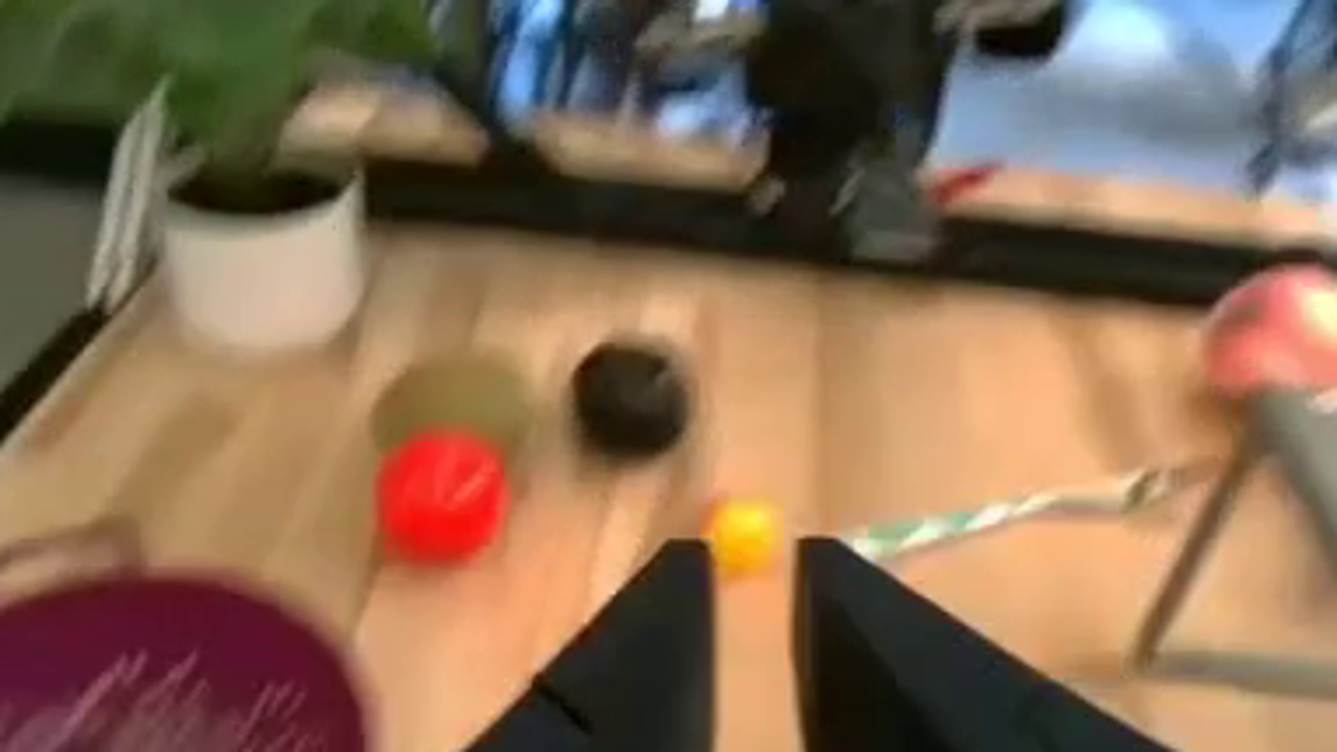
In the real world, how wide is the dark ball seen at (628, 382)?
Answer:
Something like 5.4 cm.
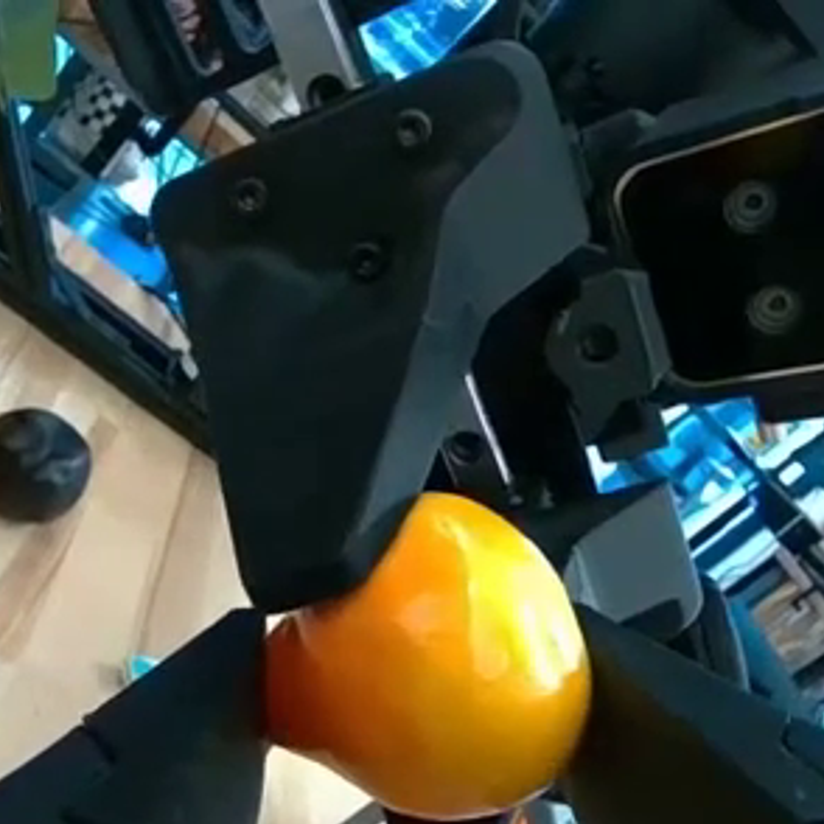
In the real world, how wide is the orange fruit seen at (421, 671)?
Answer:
Something like 2.7 cm.
